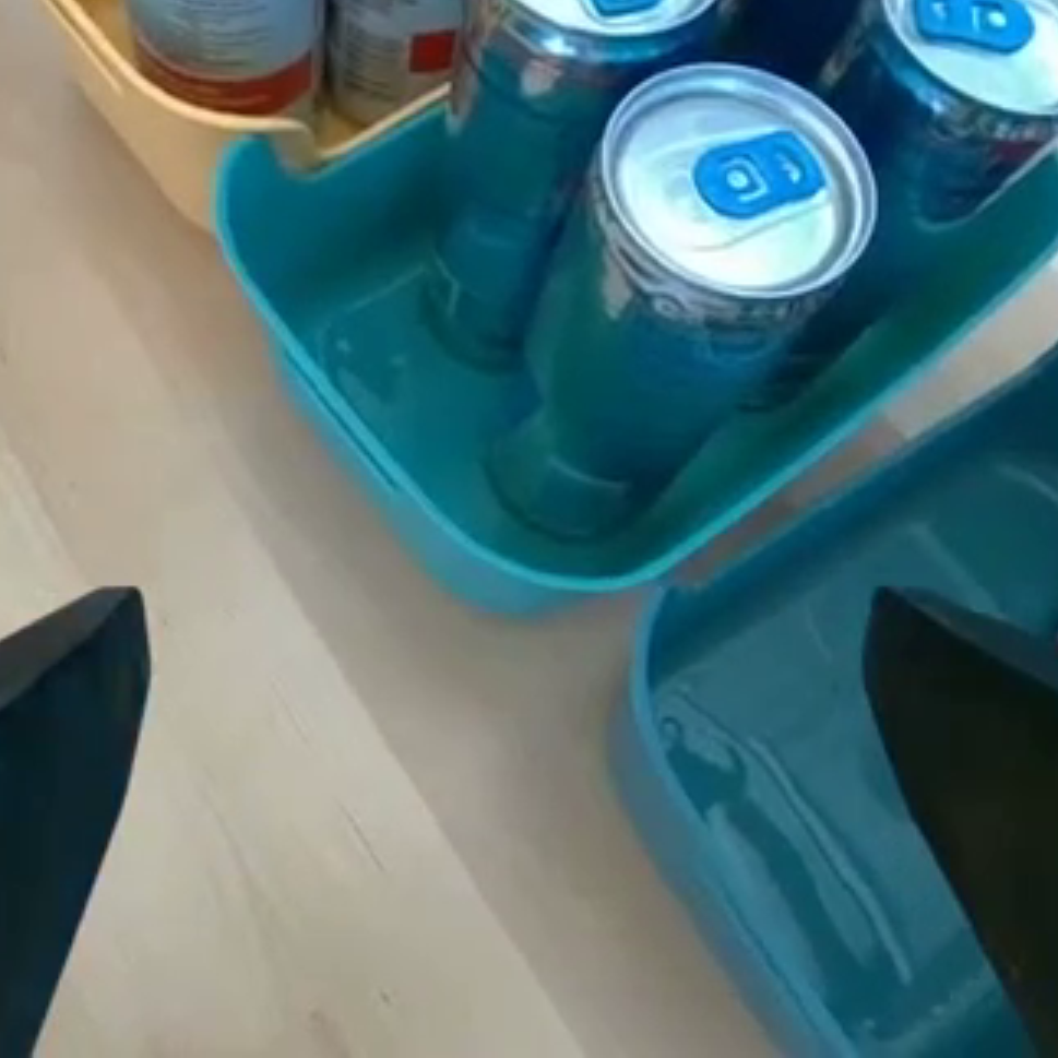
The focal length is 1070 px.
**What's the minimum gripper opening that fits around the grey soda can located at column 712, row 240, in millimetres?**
I'd put it at 49 millimetres.

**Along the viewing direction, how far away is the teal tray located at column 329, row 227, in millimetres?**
Approximately 305 millimetres.

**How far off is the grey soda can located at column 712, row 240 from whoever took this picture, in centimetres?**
The depth is 18.7 centimetres.

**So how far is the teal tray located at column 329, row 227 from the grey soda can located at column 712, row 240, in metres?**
Estimated: 0.144 metres.

